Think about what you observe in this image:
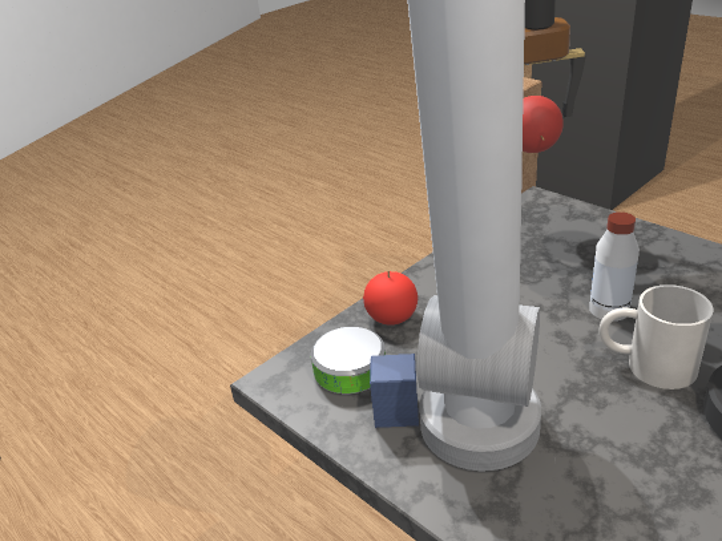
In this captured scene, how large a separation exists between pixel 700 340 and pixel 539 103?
38.1 cm

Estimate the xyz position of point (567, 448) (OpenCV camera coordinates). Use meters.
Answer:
(0.204, 0.176, 0.684)

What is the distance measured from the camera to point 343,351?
785 mm

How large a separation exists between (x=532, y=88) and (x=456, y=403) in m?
1.57

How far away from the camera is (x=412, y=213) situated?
107.64 inches

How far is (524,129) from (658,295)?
295mm

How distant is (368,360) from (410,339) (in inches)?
3.76

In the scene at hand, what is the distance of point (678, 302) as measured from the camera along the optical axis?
753 millimetres

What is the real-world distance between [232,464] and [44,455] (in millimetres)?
512

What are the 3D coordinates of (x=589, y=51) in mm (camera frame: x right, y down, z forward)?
(781, -749, 2375)

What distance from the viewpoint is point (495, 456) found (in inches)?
25.76

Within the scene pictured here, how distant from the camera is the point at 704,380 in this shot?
74.4 centimetres

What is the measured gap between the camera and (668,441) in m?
0.68

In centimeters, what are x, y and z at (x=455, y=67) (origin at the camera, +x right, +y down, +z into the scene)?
(5.7, -12.3, 42.4)

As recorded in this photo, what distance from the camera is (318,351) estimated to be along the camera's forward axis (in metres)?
0.79

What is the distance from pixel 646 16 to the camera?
2.27 metres

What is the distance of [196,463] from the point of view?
1756 mm

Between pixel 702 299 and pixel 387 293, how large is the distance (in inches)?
13.60
